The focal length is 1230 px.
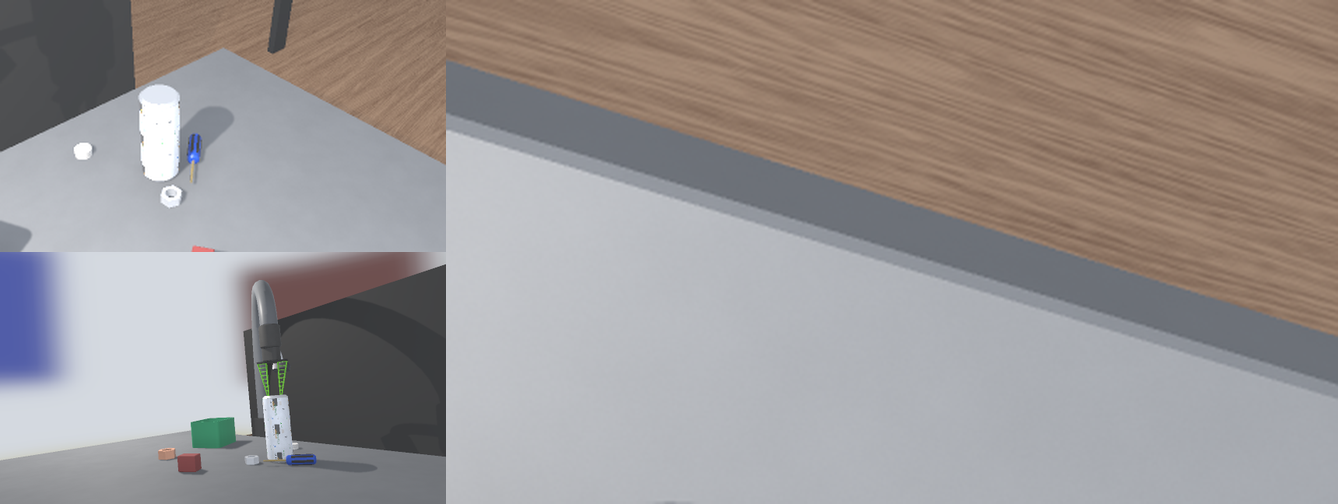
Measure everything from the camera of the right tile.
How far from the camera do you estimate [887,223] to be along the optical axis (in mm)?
230

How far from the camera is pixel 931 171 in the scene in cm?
99.2

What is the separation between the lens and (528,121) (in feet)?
0.723

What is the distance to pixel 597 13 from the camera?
3.135 ft

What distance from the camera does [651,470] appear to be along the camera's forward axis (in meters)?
0.235
